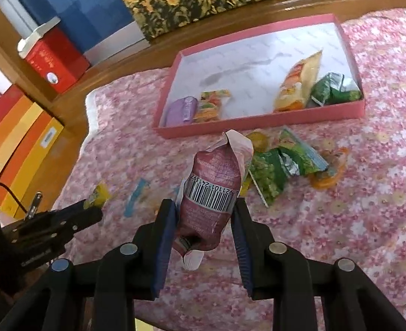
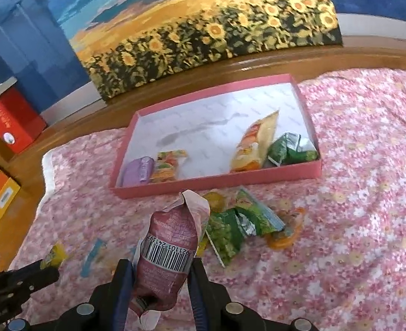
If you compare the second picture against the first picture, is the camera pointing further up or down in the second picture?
Up.
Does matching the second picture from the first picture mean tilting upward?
Yes.
